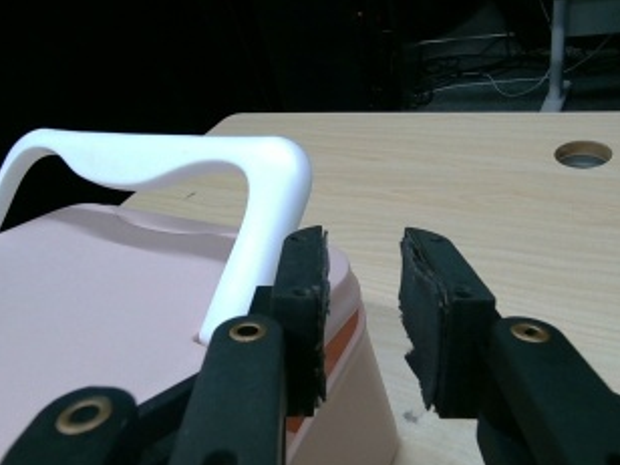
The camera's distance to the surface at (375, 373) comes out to 20.5 centimetres.
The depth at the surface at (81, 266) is 23.1 centimetres.
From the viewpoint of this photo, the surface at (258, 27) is 165.7 centimetres away.
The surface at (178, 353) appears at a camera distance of 15.2 centimetres.
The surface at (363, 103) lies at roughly 180.4 centimetres from the camera.
